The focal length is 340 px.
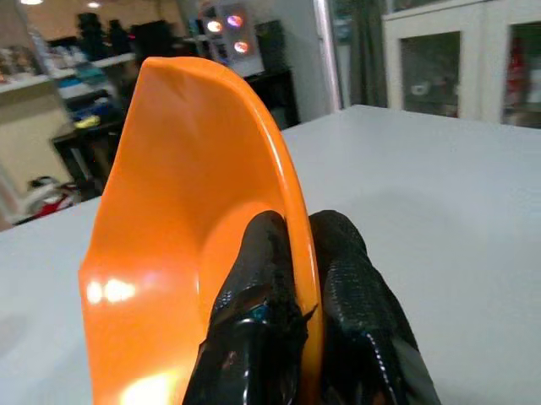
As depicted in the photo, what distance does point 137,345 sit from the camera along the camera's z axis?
18.5 cm

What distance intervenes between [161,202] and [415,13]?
1.057 metres

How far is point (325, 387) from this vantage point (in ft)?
0.202

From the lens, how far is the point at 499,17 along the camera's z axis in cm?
79.5

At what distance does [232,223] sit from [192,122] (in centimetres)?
4.7

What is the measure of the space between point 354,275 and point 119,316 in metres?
0.171

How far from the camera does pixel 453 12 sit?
2.869 feet

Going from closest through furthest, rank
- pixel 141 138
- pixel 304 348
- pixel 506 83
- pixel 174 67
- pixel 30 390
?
pixel 304 348, pixel 174 67, pixel 141 138, pixel 30 390, pixel 506 83

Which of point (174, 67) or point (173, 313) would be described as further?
point (173, 313)

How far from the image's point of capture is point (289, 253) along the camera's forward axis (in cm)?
7.0

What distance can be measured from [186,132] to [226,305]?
0.314 ft

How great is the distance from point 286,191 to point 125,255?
158mm

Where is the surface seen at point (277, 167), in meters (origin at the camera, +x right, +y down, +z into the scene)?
(0.002, -0.007, 0.076)

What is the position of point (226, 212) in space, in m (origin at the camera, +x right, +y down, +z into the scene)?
(-0.019, 0.006, 0.154)

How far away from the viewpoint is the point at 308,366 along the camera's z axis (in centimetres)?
6.1

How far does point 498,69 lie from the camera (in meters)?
0.829

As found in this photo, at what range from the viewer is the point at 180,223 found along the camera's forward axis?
0.185 meters

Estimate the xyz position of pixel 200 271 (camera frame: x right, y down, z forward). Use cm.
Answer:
(-3.7, 3.8, 18.5)

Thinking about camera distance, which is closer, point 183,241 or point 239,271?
point 239,271

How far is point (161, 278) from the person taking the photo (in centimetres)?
19.5

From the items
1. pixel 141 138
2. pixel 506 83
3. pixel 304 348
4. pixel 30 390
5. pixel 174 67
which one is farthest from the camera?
pixel 506 83

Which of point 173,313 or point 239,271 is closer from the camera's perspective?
point 239,271
